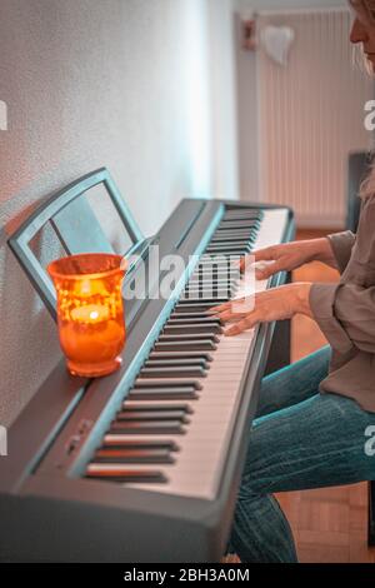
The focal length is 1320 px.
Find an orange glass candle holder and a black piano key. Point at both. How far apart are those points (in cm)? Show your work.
Orange glass candle holder: at (90, 312), depth ~ 193.2 cm
Black piano key: at (125, 474), depth ~ 174.7 cm
Offset in the image plane ~ 22.1 cm
Depth offset = 193.2 - 174.7 = 18.5 cm
Total distance = sqrt(offset in the image plane**2 + depth offset**2) = sqrt(22.1**2 + 18.5**2) = 28.8 cm
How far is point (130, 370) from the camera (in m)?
2.01
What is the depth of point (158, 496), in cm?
170.0
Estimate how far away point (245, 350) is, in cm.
212.3
